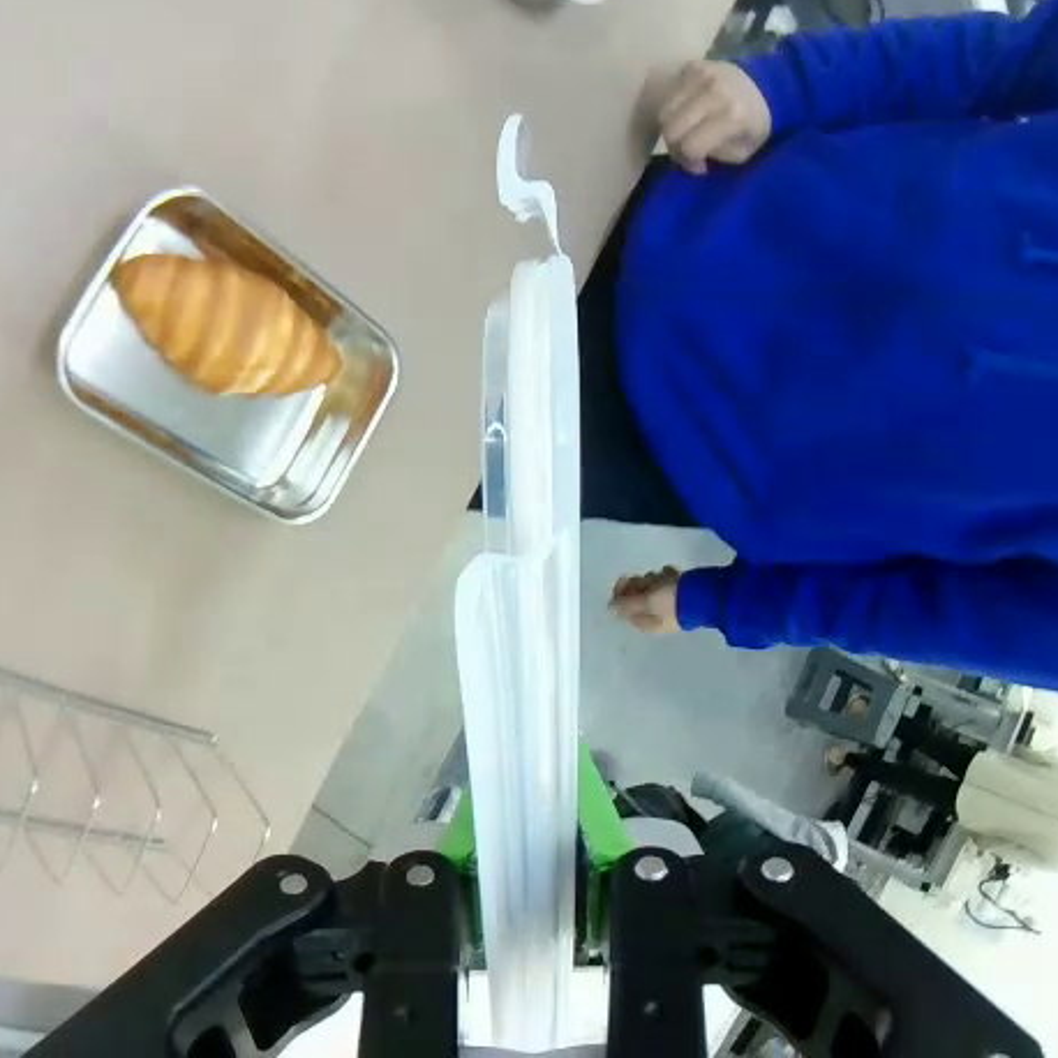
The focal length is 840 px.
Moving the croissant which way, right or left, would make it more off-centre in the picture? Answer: left
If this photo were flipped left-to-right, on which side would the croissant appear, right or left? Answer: right
